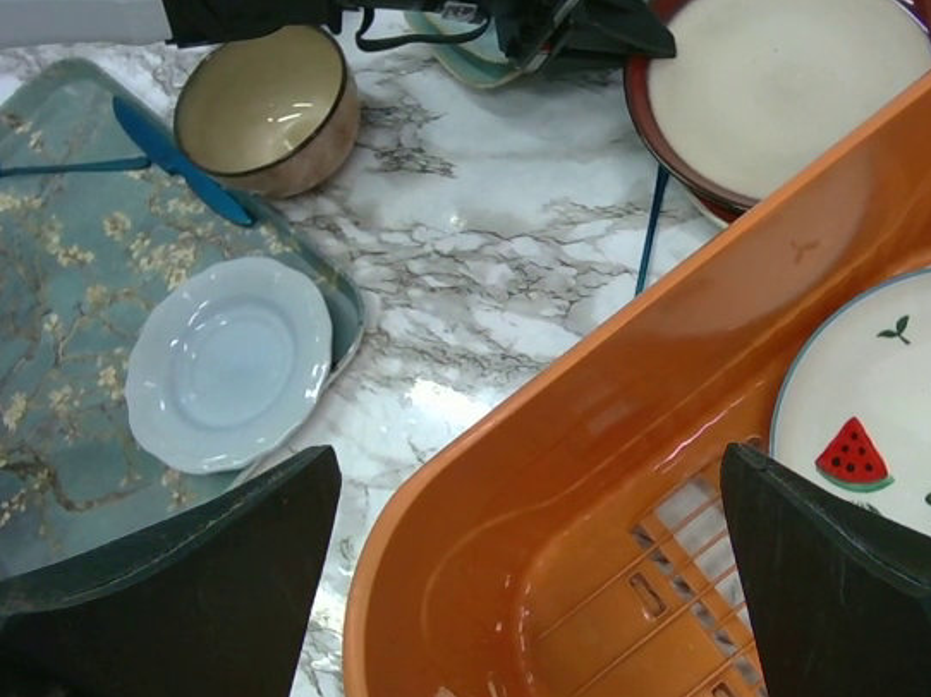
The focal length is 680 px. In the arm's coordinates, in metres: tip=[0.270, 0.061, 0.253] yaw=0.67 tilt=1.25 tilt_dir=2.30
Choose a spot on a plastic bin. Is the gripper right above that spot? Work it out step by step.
Plastic bin: at (547, 618)
Going straight down, the gripper lands at: (629, 562)
Gap right in the image ~ -0.044 m
Gap up in the image ~ -0.026 m
Image right, in the arm's axes = (cos(yaw), sin(yaw)) = (cos(0.67), sin(0.67)) = (0.784, 0.621)
Image up, in the arm's axes = (-sin(yaw), cos(yaw)) = (-0.621, 0.784)
Move = gap right * image right + gap up * image up = -0.044 * (0.784, 0.621) + (-0.026) * (-0.621, 0.784) = (-0.018, -0.048) m
New position = tip + move = (0.270, 0.061) + (-0.018, -0.048) = (0.252, 0.013) m
Distance to move = sqrt((-0.018)**2 + (-0.048)**2) = 0.051 m
Lined up (within 0.02 m)? 0.051 >= 0.02, so no
